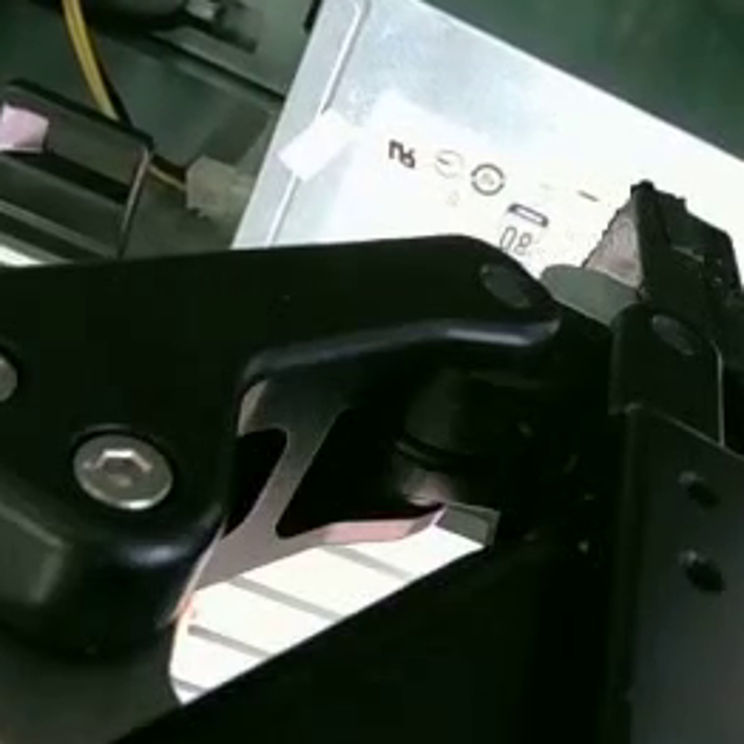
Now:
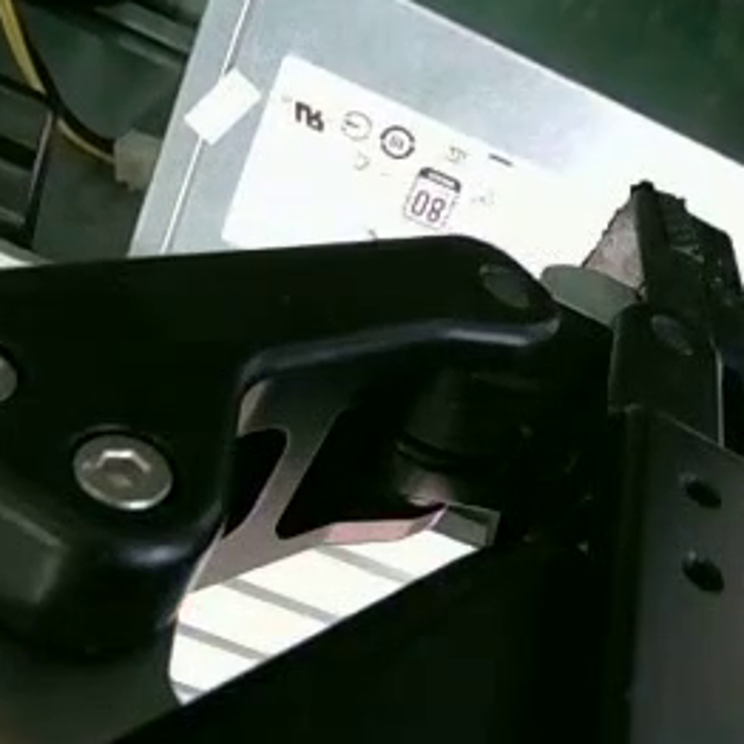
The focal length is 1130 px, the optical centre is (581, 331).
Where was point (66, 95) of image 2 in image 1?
[135, 120]
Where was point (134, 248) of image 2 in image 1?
hidden
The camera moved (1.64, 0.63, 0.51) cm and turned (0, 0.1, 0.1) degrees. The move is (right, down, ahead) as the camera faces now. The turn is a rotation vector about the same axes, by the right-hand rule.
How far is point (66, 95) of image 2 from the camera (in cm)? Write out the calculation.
Same point in image 1: (135, 120)
Lens distortion: small
Without the rotation = (135, 120) rotated by (0, -0.1, -0.1) degrees = (132, 121)
Parallax in x = 132 - 66 = 66 px
Pixels from centre = 132 - 581 = -449 px
Depth = (focal length × move right - pixels from centre × move ahead) / parallax = (1130 × 1.64 - (-449) × 0.51) / 66 = (1853.2 - (-228.99)) / 66 = 2082.19 / 66 = 31.5 cm
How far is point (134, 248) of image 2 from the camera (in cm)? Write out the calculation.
Same point in image 1: hidden, so can't triangulate
Depth ≈ 22.8 cm
